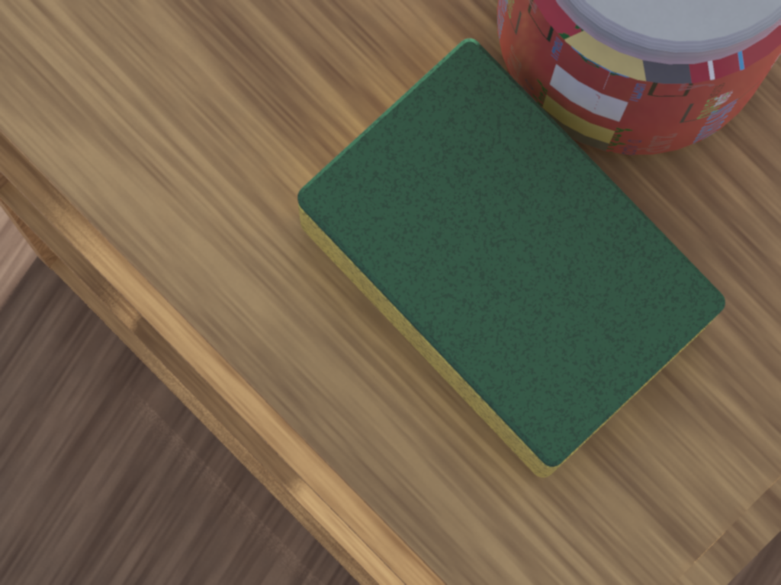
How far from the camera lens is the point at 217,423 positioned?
47.92 inches

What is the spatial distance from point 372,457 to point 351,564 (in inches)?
21.64

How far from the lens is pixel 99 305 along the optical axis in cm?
122.4

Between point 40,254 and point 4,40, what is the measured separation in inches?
20.37

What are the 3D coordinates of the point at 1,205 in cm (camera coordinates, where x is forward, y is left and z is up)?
(108.9, 15.8, 3.6)

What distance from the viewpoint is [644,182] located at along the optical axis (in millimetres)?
676

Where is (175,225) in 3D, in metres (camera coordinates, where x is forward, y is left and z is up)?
(0.673, 0.054, 0.017)

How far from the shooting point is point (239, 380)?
85.2cm

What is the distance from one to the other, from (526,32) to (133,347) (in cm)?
62.3

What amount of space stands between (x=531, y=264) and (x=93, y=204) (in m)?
0.117

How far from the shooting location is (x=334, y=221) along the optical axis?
635mm

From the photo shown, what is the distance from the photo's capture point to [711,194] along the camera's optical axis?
67.6cm

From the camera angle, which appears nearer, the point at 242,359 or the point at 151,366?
the point at 242,359

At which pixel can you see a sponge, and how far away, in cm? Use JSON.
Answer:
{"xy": [506, 257], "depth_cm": 63.4}

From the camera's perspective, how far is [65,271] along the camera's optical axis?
1.227 m

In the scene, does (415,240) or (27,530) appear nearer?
(415,240)

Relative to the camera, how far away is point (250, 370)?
668mm

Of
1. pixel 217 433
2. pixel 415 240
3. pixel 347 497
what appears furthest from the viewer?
pixel 217 433
